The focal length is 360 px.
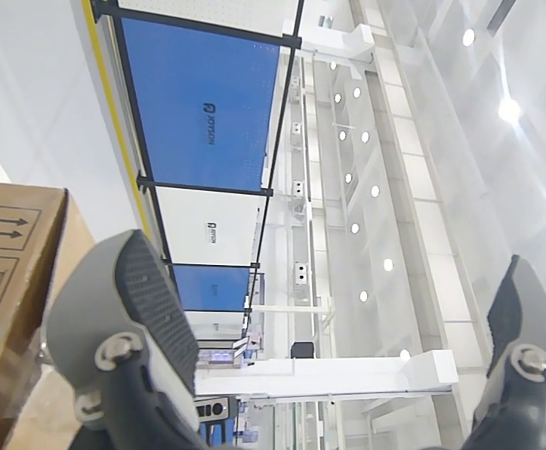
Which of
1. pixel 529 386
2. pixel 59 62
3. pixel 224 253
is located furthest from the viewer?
pixel 224 253

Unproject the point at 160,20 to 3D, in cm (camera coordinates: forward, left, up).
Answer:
(219.7, 64.2, 117.4)

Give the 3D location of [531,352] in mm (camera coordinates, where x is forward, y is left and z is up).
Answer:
(72, -58, -29)

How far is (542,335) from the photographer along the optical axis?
77mm

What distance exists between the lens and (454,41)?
20.059 feet

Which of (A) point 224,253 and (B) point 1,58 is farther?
(A) point 224,253

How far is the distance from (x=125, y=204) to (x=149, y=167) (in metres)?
0.362

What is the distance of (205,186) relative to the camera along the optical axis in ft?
10.846

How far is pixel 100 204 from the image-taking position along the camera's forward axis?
2.538 metres

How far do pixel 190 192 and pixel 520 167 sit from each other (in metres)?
4.515

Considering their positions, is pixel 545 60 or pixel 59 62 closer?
pixel 59 62

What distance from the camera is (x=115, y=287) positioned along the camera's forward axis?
3.68 inches

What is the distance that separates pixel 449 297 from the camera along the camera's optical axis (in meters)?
5.407

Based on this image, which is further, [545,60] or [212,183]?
[545,60]

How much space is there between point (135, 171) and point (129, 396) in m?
3.267

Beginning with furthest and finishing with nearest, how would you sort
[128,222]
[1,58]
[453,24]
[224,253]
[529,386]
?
[453,24] → [224,253] → [128,222] → [1,58] → [529,386]

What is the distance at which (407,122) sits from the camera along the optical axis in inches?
275.34

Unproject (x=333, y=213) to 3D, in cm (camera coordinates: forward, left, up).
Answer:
(852.7, -144.9, 27.9)

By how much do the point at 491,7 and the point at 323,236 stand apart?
5.318 m

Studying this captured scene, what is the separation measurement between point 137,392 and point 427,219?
659.9cm

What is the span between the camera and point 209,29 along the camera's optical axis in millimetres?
2219

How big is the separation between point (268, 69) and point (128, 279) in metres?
2.498

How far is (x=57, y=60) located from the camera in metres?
1.853
